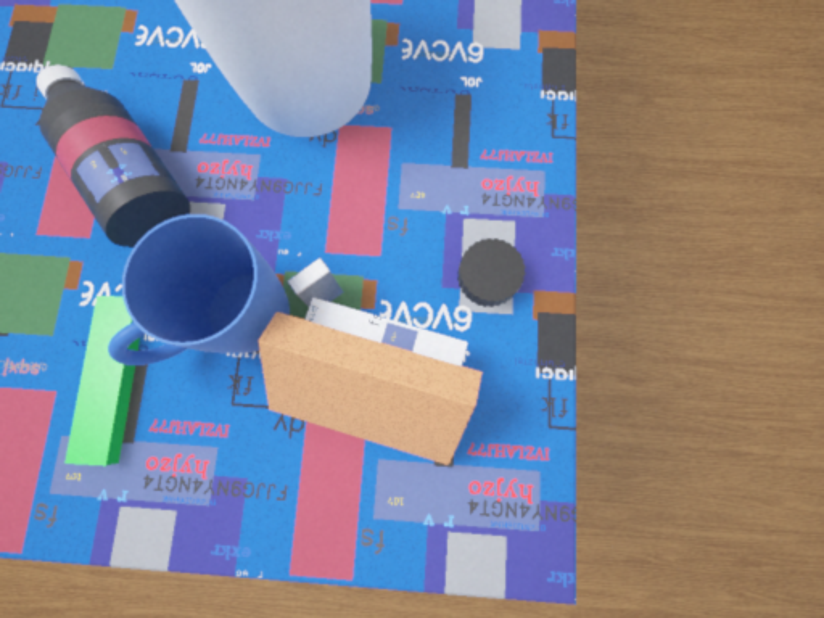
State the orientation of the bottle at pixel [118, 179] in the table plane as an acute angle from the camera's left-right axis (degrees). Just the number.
54
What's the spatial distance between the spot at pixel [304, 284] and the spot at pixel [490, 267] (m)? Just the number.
0.135
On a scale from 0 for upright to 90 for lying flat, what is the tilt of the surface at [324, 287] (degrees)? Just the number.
0
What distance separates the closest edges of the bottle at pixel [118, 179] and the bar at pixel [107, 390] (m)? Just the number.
0.038
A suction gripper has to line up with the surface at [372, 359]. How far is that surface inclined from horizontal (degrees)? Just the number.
32
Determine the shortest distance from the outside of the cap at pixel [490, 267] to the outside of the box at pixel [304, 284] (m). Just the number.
0.089
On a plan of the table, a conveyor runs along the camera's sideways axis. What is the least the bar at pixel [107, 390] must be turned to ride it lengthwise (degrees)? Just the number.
87
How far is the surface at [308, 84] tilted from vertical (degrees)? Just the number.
3
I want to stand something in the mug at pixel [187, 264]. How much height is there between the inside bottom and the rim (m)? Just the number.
0.097
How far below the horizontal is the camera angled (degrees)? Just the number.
78
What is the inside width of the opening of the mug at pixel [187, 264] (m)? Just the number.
0.074
